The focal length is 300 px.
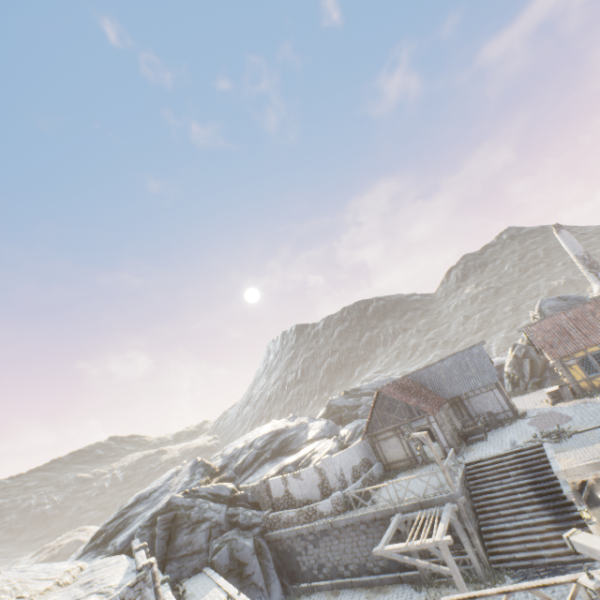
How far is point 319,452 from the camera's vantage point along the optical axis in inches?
1069

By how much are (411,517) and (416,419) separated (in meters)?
7.58

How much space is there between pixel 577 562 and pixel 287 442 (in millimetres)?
26389

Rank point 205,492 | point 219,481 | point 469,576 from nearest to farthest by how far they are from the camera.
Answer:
1. point 469,576
2. point 205,492
3. point 219,481

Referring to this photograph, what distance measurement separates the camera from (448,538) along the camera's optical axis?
40.0 ft

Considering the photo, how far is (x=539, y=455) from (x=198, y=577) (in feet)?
70.0

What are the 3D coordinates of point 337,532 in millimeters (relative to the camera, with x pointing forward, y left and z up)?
(18469, -2337, -14284)

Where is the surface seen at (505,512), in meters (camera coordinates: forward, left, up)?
(15.25, -10.46, -10.79)

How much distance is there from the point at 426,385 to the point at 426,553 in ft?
45.8

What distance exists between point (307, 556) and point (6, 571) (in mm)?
21336

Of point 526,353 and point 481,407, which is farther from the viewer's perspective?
point 526,353

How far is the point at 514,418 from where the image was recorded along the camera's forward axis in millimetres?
22562

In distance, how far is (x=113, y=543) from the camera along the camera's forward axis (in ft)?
79.0

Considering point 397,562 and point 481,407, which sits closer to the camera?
point 397,562

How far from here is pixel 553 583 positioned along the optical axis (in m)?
6.38

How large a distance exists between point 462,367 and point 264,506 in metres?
19.9

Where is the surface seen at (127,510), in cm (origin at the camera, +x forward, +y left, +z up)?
(2836, 1626, -1990)

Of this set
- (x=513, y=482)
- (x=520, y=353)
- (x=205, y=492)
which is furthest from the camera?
(x=520, y=353)

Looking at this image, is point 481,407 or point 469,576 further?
point 481,407

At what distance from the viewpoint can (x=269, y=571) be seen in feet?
63.4

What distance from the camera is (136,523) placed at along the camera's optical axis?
995 inches

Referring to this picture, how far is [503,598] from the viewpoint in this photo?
263 inches

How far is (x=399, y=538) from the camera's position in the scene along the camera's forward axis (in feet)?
53.8
